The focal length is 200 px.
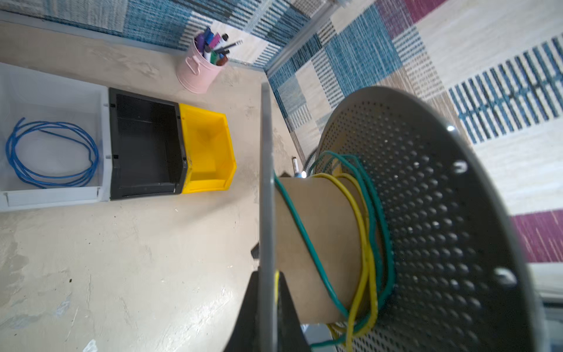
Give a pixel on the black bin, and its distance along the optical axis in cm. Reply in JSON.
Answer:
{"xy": [146, 190], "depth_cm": 37.5}

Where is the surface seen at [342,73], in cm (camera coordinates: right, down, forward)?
(26.9, -33.3, 72.7)

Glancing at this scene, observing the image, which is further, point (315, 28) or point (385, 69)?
point (315, 28)

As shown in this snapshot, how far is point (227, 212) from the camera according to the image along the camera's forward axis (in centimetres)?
52.6

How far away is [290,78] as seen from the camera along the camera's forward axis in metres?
0.864

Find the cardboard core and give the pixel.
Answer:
(317, 243)

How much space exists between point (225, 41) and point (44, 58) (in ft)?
1.177

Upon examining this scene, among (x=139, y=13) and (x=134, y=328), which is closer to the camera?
(x=134, y=328)

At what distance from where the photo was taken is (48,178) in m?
0.314

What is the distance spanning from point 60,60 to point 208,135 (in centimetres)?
31.0

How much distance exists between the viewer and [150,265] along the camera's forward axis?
376 mm

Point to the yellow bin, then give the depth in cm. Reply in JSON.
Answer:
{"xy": [210, 182], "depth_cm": 46.8}

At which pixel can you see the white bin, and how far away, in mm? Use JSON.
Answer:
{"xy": [51, 196], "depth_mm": 287}

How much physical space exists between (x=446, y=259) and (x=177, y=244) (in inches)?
17.73

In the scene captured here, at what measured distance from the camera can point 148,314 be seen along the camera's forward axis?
352 millimetres

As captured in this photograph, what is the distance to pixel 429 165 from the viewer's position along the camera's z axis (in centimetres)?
7.8

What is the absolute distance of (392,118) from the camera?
0.330 feet

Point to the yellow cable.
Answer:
(364, 243)

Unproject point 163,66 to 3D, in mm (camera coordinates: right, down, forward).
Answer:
(-286, -261, 530)

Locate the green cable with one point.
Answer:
(300, 225)

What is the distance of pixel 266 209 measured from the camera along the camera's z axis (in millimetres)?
61

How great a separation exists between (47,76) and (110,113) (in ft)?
0.284

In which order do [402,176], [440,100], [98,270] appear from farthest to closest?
[440,100] → [98,270] → [402,176]
